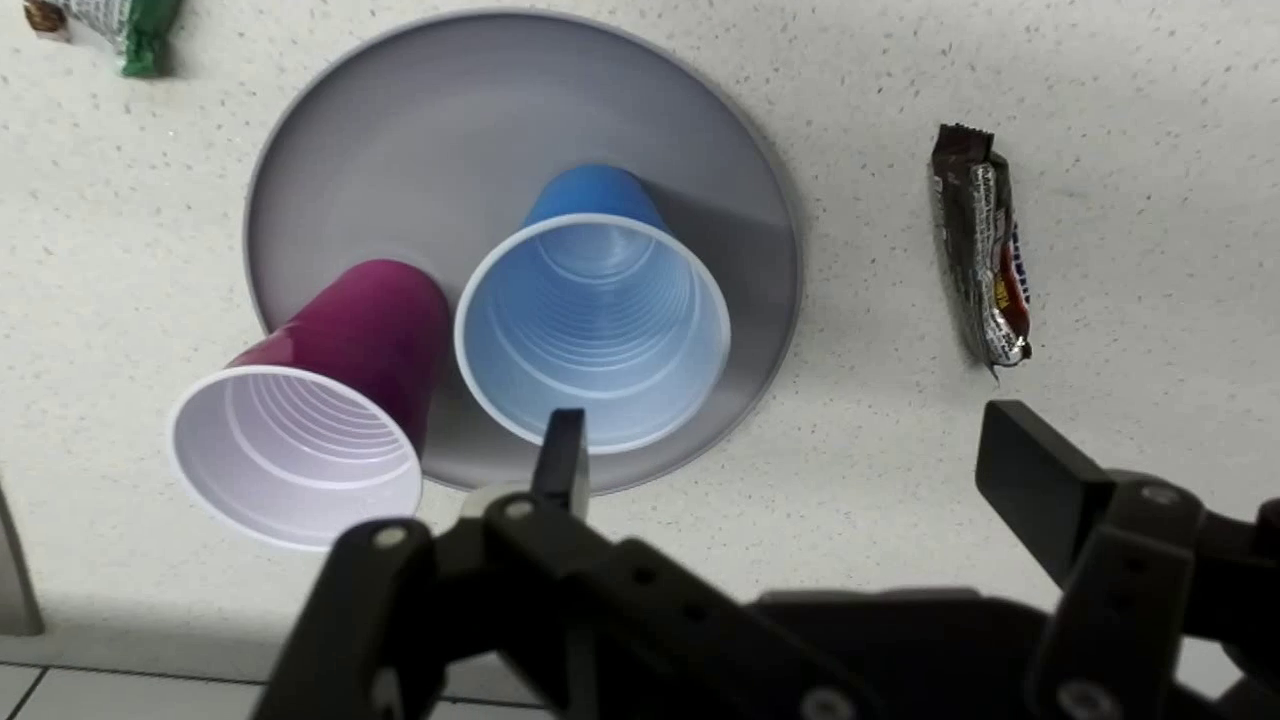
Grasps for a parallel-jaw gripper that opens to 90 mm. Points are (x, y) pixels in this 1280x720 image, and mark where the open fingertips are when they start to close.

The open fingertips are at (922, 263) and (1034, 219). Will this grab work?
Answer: Yes

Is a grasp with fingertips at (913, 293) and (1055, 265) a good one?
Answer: Yes

